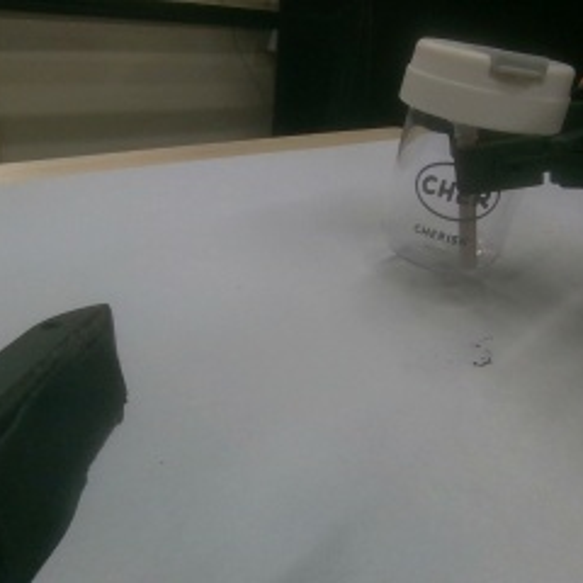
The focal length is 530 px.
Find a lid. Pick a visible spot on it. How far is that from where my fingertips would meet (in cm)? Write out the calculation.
Where the fingertips would meet: at (353, 327), depth: about 11.4 cm
Lid: at (489, 88), depth: about 23.7 cm
Ahead = object depth - fingertip depth = 23.7 - 11.4 = 12.3 cm
Right of the fingertips: about 7.2 cm
Down from the fingertips: about -9.9 cm
Straight-line distance = sqrt(ahead^2 + right^2 + down^2) = sqrt(12.3^2 + 7.2^2 + (-9.9)^2) = 17.4 cm
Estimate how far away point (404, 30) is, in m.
1.28
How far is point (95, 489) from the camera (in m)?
0.17
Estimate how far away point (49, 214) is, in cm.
32.6
